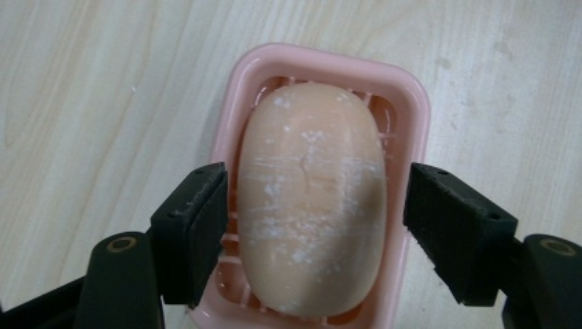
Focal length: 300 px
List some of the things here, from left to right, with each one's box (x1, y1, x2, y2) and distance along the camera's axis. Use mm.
1. pink plastic soap dish: [189, 44, 430, 329], 126 mm
2. beige soap bar: [237, 84, 386, 317], 105 mm

